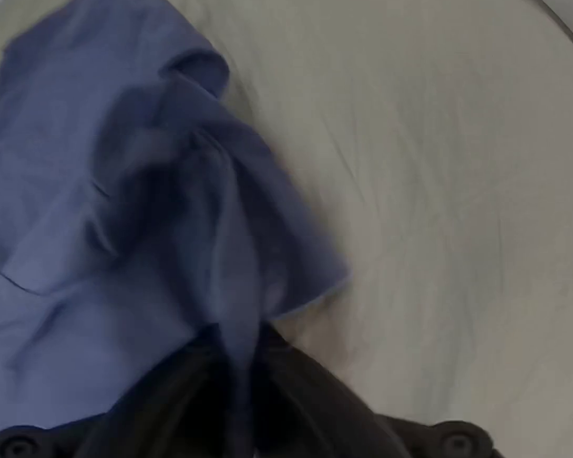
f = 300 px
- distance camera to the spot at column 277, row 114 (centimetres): 12.5
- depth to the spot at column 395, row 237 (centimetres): 10.9
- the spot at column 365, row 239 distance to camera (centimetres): 11.1
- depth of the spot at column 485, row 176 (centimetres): 10.4
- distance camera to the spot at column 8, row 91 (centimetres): 17.3
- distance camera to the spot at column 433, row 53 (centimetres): 11.4
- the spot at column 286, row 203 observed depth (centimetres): 11.5
